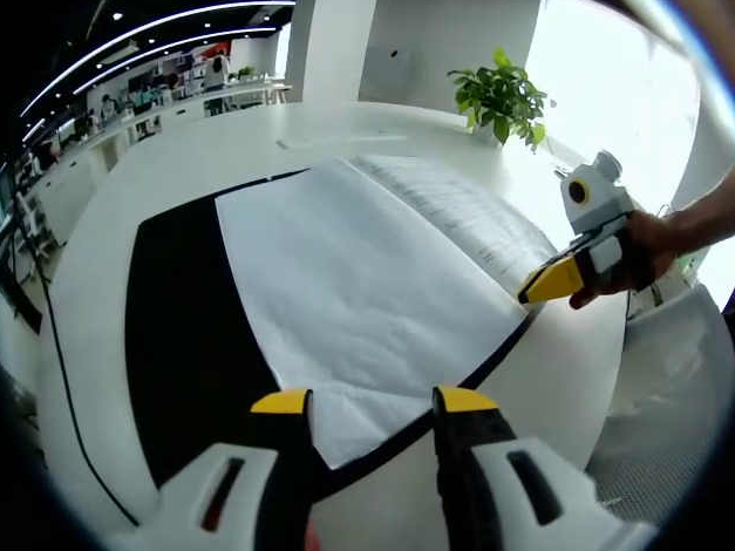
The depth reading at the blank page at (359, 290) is 18.0 cm.
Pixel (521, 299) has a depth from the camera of 16.2 cm.
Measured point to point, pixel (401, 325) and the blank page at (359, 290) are 4.0 cm apart.
